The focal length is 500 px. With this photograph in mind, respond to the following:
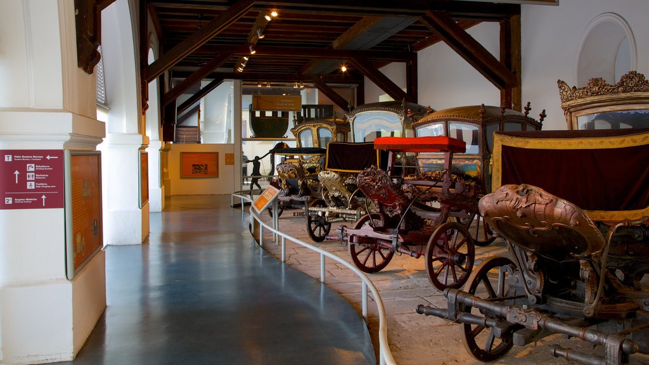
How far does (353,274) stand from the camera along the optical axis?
5.85m

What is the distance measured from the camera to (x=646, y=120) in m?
5.36

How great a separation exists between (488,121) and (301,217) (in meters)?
5.25

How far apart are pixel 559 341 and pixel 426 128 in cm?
461

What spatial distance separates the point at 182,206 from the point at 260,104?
4.47 m

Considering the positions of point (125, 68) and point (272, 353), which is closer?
point (272, 353)

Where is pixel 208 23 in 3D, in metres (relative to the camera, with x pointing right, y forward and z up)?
(-2.06, 8.83, 2.82)

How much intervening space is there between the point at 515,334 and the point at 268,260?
390 centimetres

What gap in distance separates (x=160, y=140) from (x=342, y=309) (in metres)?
9.40

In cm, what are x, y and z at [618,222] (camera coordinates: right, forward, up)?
(224, 379, -31)

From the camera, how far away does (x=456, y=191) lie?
19.6ft

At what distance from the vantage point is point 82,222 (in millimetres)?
3830

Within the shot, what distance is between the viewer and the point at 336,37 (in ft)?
42.4

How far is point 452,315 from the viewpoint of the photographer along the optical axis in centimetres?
327

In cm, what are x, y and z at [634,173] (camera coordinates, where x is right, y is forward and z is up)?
(242, 388, 7)

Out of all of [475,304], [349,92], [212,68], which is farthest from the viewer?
[349,92]

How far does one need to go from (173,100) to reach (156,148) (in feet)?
4.56

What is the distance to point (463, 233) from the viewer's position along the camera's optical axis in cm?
535

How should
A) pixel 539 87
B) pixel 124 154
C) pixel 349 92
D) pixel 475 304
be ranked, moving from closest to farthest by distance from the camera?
1. pixel 475 304
2. pixel 124 154
3. pixel 539 87
4. pixel 349 92

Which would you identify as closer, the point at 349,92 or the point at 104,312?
the point at 104,312

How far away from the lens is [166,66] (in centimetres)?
877

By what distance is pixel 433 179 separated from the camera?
621 centimetres

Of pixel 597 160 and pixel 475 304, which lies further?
pixel 597 160
